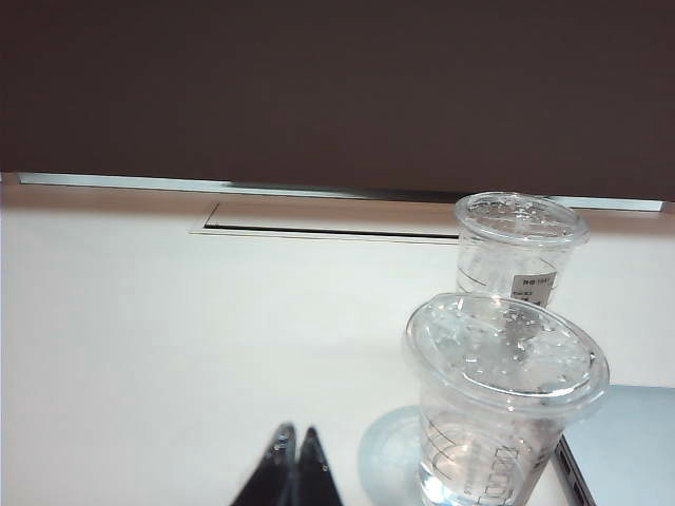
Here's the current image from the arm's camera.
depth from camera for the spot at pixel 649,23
approx. 62.2 centimetres

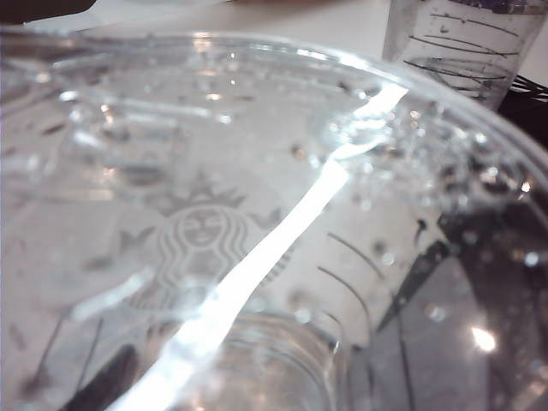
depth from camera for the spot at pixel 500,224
approx. 21.5 centimetres

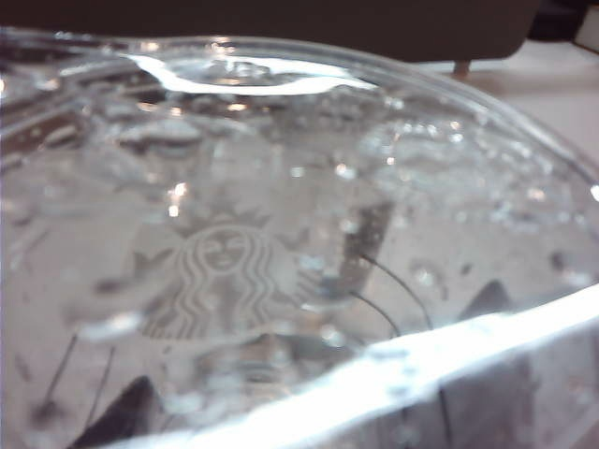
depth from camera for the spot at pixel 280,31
approx. 54.0 centimetres

